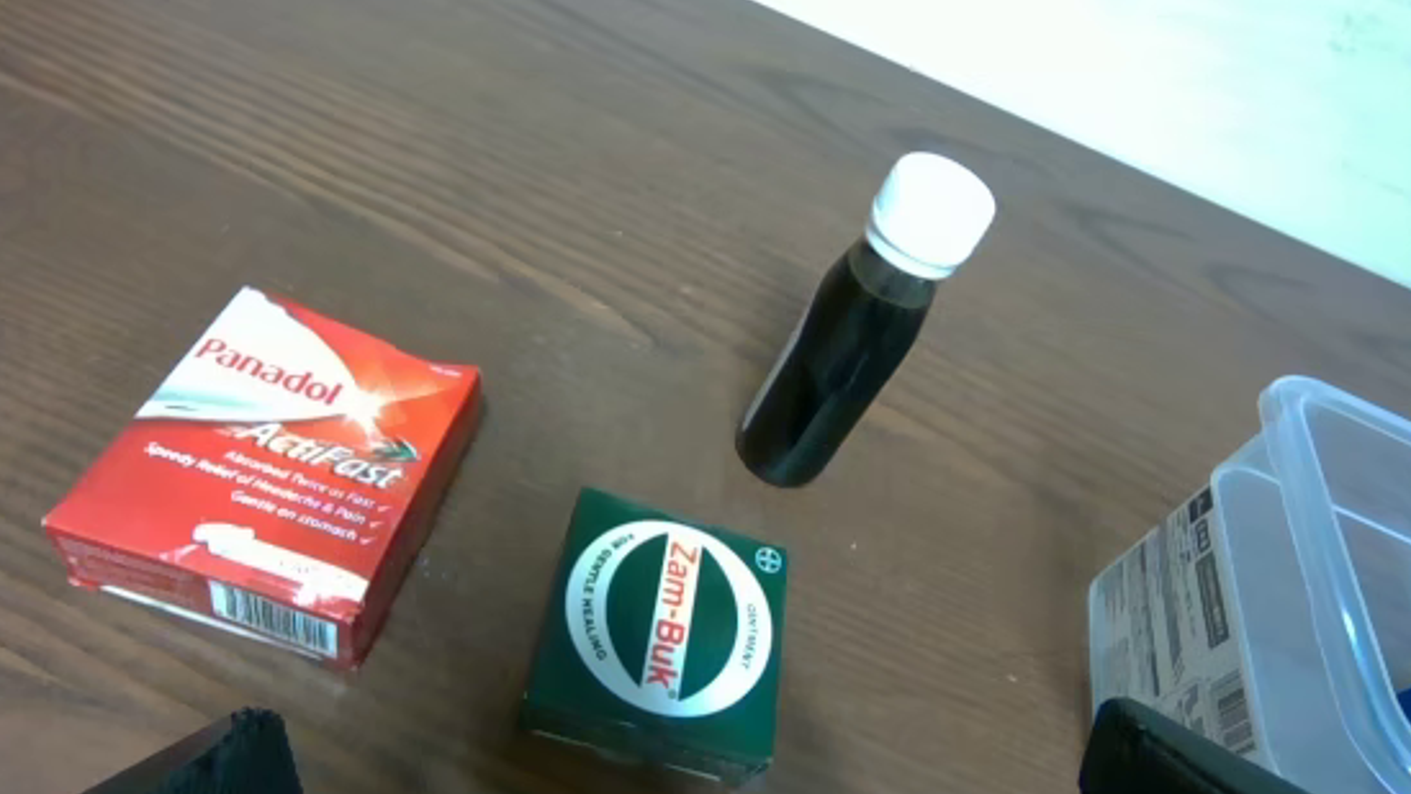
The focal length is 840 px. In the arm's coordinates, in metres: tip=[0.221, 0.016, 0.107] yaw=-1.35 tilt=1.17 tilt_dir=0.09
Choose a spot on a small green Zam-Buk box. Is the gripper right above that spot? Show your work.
Small green Zam-Buk box: at (659, 643)
Spot straight below the gripper: below the picture
Offset right in the picture ≈ 0.029 m
Offset up in the picture ≈ 0.063 m
Picture right, in the arm's axes = (cos(yaw), sin(yaw)) = (cos(-1.35), sin(-1.35)) = (0.219, -0.976)
Picture up, in the arm's axes = (-sin(yaw), cos(yaw)) = (0.976, 0.219)
Move = offset right × picture right + offset up × picture up = 0.029 × (0.219, -0.976) + 0.063 × (0.976, 0.219) = (0.068, -0.015) m
Goal = tip + move = (0.221, 0.016) + (0.068, -0.015) = (0.289, 0.001) m
Length of the move = √(0.068² + (-0.015)²) = 0.070 m
Lined up (within 0.02 m)? 0.070 ≥ 0.02, so no
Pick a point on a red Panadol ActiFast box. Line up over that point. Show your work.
Red Panadol ActiFast box: at (242, 517)
Spot straight below the gripper: below the picture
Offset right in the picture ≈ -0.074 m
Offset up in the picture ≈ 0.077 m
Picture right, in the arm's axes = (cos(yaw), sin(yaw)) = (cos(-1.35), sin(-1.35)) = (0.219, -0.976)
Picture up, in the arm's axes = (-sin(yaw), cos(yaw)) = (0.976, 0.219)
Move = offset right × picture right + offset up × picture up = -0.074 × (0.219, -0.976) + 0.077 × (0.976, 0.219) = (0.059, 0.089) m
Goal = tip + move = (0.221, 0.016) + (0.059, 0.089) = (0.280, 0.105) m
Length of the move = √(0.059² + 0.089²) = 0.107 m
Lined up to begin with (within 0.02 m)? 0.107 ≥ 0.02, so no
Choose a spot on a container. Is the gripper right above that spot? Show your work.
Container: at (1294, 597)
Spot straight below the gripper: below the picture
Offset right in the picture ≈ 0.179 m
Offset up in the picture ≈ 0.072 m
Picture right, in the arm's axes = (cos(yaw), sin(yaw)) = (cos(-1.35), sin(-1.35)) = (0.219, -0.976)
Picture up, in the arm's axes = (-sin(yaw), cos(yaw)) = (0.976, 0.219)
Move = offset right × picture right + offset up × picture up = 0.179 × (0.219, -0.976) + 0.072 × (0.976, 0.219) = (0.109, -0.159) m
Goal = tip + move = (0.221, 0.016) + (0.109, -0.159) = (0.330, -0.143) m
Length of the move = √(0.109² + (-0.159)²) = 0.193 m
Lined up (within 0.02 m)? 0.193 ≥ 0.02, so no
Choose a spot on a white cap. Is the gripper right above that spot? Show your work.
White cap: at (934, 204)
Spot straight below the gripper: below the picture
Offset right in the picture ≈ 0.076 m
Offset up in the picture ≈ 0.155 m
Picture right, in the arm's axes = (cos(yaw), sin(yaw)) = (cos(-1.35), sin(-1.35)) = (0.219, -0.976)
Picture up, in the arm's axes = (-sin(yaw), cos(yaw)) = (0.976, 0.219)
Move = offset right × picture right + offset up × picture up = 0.076 × (0.219, -0.976) + 0.155 × (0.976, 0.219) = (0.168, -0.040) m
Goal = tip + move = (0.221, 0.016) + (0.168, -0.040) = (0.389, -0.024) m
Length of the move = √(0.168² + (-0.040)²) = 0.173 m
Lined up (within 0.02 m)? 0.173 ≥ 0.02, so no
